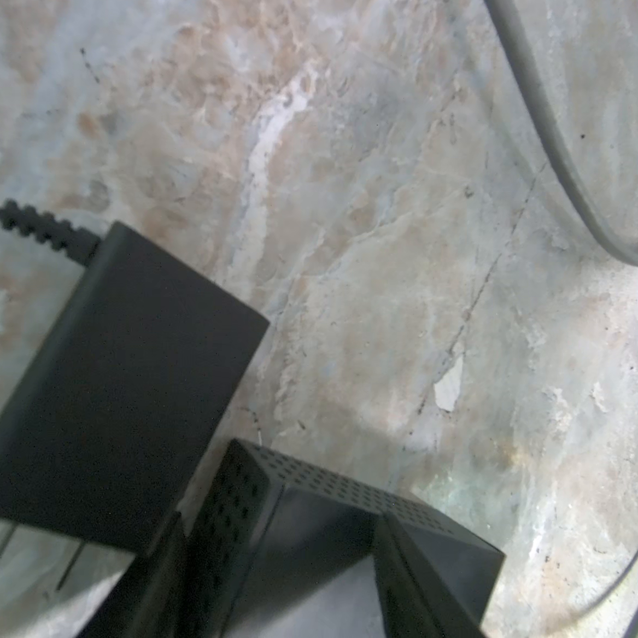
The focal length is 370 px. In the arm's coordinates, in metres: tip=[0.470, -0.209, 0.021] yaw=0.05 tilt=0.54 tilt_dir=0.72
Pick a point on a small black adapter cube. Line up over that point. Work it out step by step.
Small black adapter cube: at (84, 463)
Spot straight below the gripper: (271, 532)
Offset right in the image ≈ -0.040 m
Offset up in the image ≈ 0.031 m
Image right, in the arm's axes = (cos(yaw), sin(yaw)) = (cos(0.05), sin(0.05)) = (0.999, 0.050)
Image up, in the arm's axes = (-sin(yaw), cos(yaw)) = (-0.050, 0.999)
Move = offset right × image right + offset up × image up = -0.040 × (0.999, 0.050) + 0.031 × (-0.050, 0.999) = (-0.042, 0.029) m
Goal = tip + move = (0.470, -0.209) + (-0.042, 0.029) = (0.428, -0.180) m
Length of the move = √((-0.042)² + 0.029²) = 0.051 m
Already lined up (within 0.02 m)? 0.051 ≥ 0.02, so no
